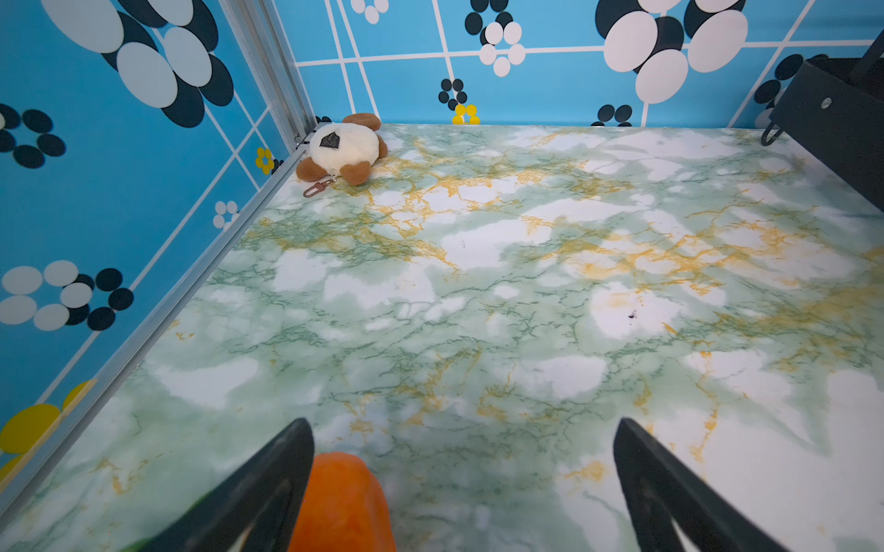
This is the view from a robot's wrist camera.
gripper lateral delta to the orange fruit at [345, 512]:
1.5 inches left
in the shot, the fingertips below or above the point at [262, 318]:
below
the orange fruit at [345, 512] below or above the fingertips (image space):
below
